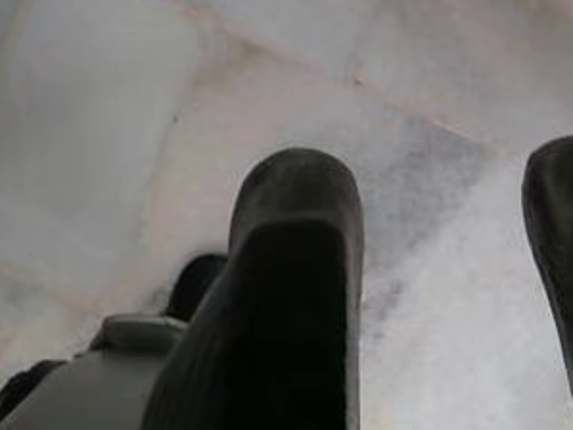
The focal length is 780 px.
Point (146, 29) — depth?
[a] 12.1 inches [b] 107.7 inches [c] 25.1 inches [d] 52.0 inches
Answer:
c
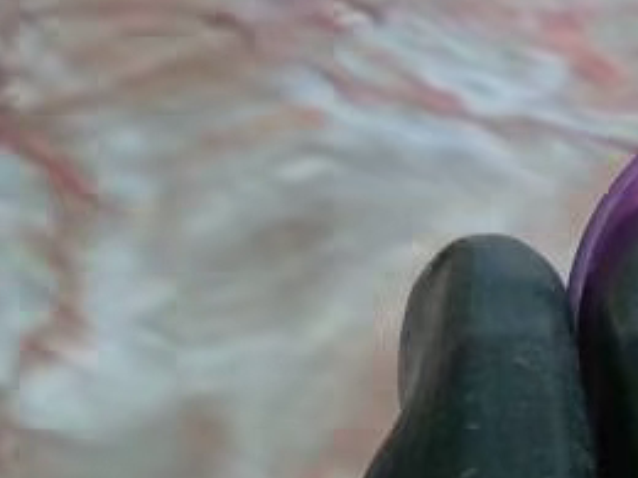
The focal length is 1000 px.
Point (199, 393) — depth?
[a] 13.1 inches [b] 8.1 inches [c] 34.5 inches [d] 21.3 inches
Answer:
a
